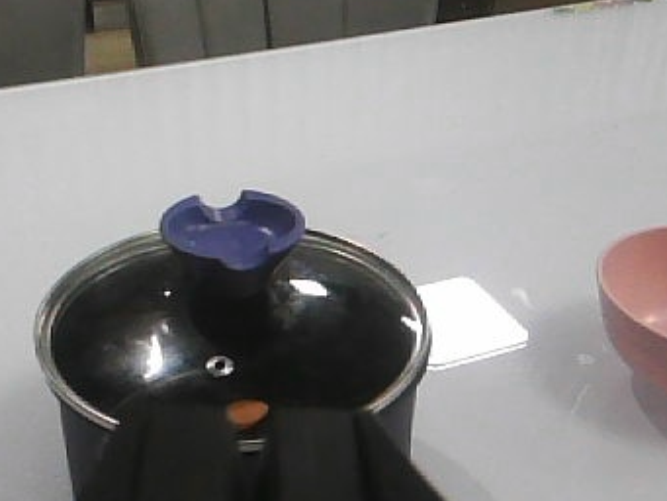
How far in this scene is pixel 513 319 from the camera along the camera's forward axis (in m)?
0.58

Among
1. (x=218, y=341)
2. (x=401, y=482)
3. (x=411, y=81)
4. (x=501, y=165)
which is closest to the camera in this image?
(x=401, y=482)

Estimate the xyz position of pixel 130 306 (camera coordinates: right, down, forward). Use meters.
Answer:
(-0.093, 0.026, 0.433)

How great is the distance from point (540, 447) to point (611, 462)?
33mm

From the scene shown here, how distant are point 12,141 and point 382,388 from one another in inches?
20.55

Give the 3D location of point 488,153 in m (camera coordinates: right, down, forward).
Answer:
(0.125, -0.079, 0.793)

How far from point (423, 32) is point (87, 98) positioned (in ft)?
1.29

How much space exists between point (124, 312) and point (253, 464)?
0.532 ft

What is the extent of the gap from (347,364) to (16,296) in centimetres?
28.4

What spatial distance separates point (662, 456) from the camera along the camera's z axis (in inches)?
19.08

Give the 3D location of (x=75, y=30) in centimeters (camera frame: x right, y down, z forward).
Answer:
(-34.2, -29.2, 124.9)

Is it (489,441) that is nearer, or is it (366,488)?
(366,488)

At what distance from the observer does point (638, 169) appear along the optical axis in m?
0.77

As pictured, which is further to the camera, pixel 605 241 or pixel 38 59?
pixel 38 59

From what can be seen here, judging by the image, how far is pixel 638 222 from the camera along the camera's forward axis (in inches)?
27.40

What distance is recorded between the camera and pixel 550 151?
799mm

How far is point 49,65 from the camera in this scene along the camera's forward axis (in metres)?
1.27

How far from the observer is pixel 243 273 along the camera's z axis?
1.267 feet

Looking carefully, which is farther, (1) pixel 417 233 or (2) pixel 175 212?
(1) pixel 417 233

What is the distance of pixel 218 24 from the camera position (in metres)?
1.40

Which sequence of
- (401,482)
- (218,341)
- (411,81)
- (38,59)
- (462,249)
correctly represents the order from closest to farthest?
1. (401,482)
2. (218,341)
3. (462,249)
4. (411,81)
5. (38,59)

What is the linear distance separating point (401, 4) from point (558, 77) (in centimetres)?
52.7

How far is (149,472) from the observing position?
9.6 centimetres
